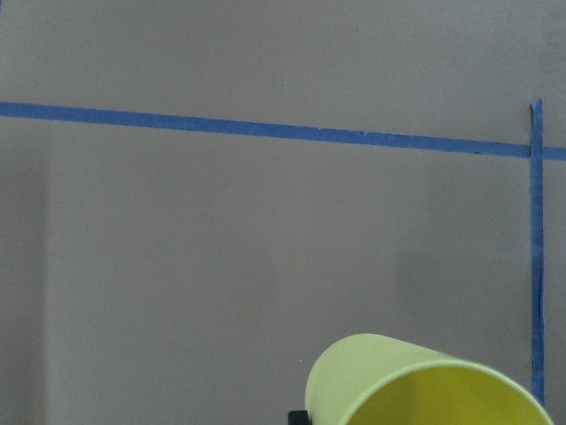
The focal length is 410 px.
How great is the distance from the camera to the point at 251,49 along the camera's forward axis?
12.81 inches

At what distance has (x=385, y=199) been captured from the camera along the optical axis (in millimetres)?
319

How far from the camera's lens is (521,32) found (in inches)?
13.38

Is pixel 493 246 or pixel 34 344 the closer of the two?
pixel 34 344

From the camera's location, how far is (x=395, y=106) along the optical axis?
0.33 metres

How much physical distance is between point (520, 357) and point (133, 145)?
1.099 feet

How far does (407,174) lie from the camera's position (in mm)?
322

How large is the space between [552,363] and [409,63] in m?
0.26

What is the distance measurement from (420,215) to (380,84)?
10.9 cm

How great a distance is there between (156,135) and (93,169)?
54mm

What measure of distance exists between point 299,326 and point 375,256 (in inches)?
3.07

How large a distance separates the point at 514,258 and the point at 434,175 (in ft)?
0.29

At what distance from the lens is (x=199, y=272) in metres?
0.30

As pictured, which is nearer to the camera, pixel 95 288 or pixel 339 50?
pixel 95 288

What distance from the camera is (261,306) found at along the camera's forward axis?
0.30 metres

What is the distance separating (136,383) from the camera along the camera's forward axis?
29.5cm

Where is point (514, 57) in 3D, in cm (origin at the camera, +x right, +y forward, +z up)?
(19.0, 33.7, 12.9)

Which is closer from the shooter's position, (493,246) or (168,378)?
(168,378)

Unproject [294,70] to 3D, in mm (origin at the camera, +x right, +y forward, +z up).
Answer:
(8, 326, 114)

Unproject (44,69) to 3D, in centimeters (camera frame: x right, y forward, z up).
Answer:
(-18.3, 31.4, 11.1)

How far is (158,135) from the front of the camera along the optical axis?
0.31 metres
